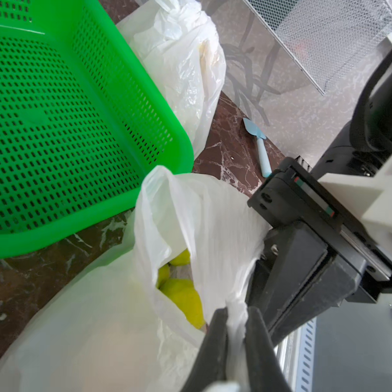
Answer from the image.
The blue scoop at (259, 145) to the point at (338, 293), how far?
In the real scene, the blue scoop at (259, 145) and the point at (338, 293) are separated by 51.3 cm, point to point.
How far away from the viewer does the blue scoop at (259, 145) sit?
Seen from the camera, the blue scoop at (259, 145) lies at a depth of 57.6 cm.
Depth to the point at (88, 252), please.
The range from the camera to the point at (88, 252) is 30.6 cm.
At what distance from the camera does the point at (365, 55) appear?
Measured from the camera, the point at (365, 55) is 45.6 cm away.
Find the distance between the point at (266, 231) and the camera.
The camera sees the point at (266, 231) at a depth of 15.4 cm.
